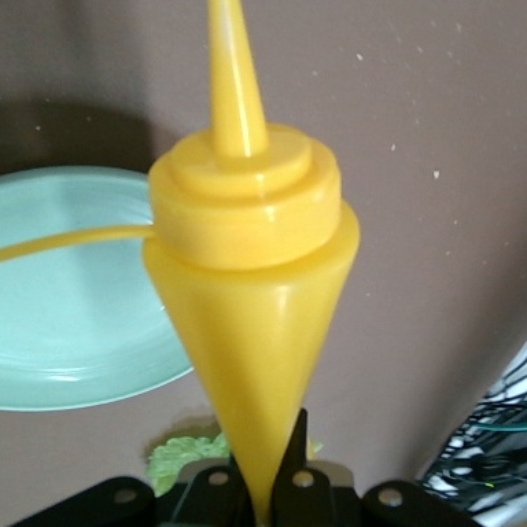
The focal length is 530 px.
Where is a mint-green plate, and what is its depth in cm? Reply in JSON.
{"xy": [63, 327], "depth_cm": 32.3}
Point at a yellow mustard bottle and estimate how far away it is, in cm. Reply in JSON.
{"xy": [249, 257], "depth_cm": 9.4}
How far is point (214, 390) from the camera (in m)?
0.111
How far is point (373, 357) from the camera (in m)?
0.523
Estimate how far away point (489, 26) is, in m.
0.283
